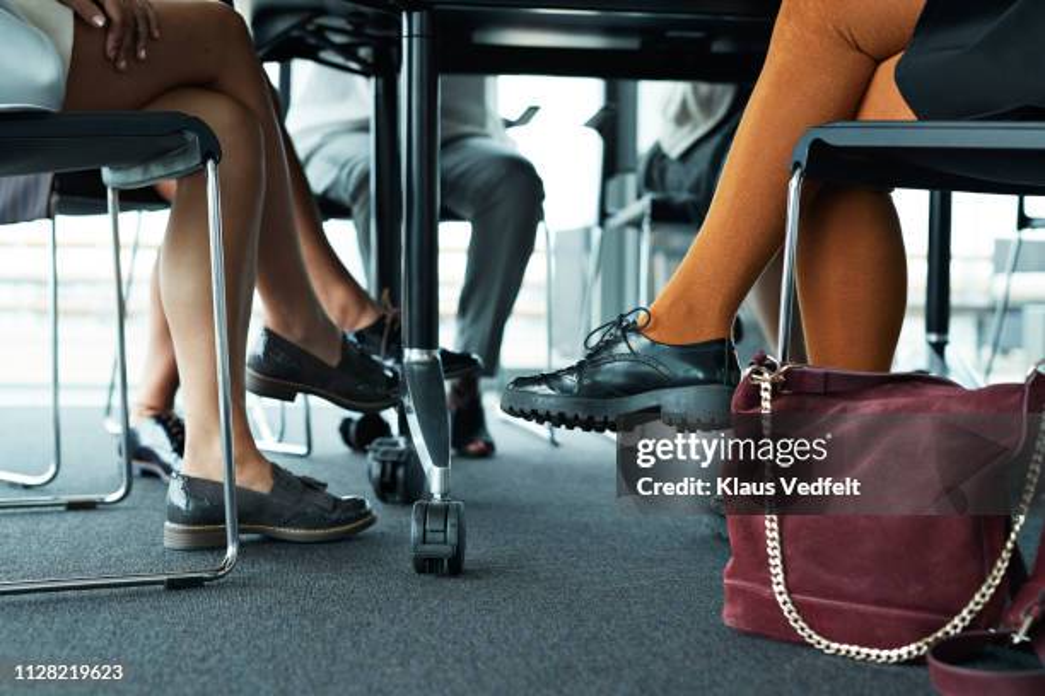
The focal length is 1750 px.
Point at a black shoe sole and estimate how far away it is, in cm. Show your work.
Location: (620, 406)
Endpoints: (501, 408), (728, 406)
Apparent size = √((728 - 501)² + (408 - 406)²) = 227 px
Physical size ≈ 25.3 cm
Distance from the camera = focal length · physical size / apparent size = 1750 · 25.3 / 227 = 195.0 cm
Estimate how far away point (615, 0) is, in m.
2.050
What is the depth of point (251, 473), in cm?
212.9
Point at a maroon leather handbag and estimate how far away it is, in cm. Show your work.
Location: (883, 551)
Endpoints: (764, 357), (972, 691)
Apparent size = √((972 - 764)² + (691 - 357)²) = 393 px
Physical size ≈ 37.2 cm
Distance from the camera = focal length · physical size / apparent size = 1750 · 37.2 / 393 = 165.6 cm
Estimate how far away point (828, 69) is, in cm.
191.4
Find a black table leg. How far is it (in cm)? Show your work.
Location: (422, 304)
Endpoints: (417, 12), (437, 570)
Apparent size = √((437 - 417)² + (570 - 12)²) = 558 px
Physical size ≈ 67.3 cm
Distance from the camera = focal length · physical size / apparent size = 1750 · 67.3 / 558 = 211.1 cm
